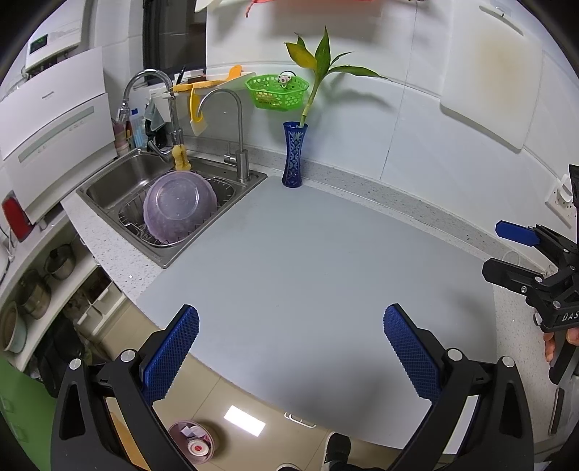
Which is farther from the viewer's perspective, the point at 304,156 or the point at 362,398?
the point at 304,156

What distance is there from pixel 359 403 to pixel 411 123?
1.841 ft

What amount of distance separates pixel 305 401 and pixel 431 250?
0.439 metres

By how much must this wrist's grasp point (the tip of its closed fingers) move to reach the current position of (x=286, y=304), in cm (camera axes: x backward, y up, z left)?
(-22.9, -6.2, 0.9)

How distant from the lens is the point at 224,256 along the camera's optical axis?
41.9 cm

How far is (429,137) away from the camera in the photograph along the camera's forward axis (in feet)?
1.320

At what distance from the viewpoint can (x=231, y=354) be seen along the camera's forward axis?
0.293 m

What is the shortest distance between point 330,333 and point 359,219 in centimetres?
30.0

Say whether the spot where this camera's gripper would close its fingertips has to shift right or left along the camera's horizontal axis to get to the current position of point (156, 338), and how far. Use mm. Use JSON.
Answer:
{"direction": "left", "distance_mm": 56}

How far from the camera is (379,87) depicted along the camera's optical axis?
1.257 ft

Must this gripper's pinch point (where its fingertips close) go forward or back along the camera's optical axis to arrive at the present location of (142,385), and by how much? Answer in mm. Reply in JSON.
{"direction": "back", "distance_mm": 76}

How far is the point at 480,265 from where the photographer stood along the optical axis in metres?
0.447

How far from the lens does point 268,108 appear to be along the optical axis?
0.460 m

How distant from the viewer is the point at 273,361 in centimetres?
29.3

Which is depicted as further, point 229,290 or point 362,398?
point 229,290

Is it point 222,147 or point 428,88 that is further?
point 222,147

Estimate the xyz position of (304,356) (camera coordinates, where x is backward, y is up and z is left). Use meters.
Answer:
(-0.301, -0.163, -0.019)

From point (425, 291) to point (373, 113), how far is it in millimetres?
413

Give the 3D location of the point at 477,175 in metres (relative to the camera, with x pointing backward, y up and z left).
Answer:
(-0.383, 0.172, -0.455)

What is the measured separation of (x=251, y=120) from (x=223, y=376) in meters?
0.655

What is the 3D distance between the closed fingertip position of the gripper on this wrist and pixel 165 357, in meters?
0.079

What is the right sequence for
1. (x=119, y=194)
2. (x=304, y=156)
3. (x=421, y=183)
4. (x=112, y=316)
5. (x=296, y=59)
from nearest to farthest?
(x=296, y=59) < (x=421, y=183) < (x=304, y=156) < (x=119, y=194) < (x=112, y=316)

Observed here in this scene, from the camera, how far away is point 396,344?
0.302ft

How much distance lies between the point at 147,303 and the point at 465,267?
0.711 meters

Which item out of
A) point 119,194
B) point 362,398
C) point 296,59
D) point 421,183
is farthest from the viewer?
point 119,194

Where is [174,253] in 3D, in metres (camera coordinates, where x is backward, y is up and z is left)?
(-0.409, -0.016, 0.237)

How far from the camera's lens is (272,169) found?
659 mm
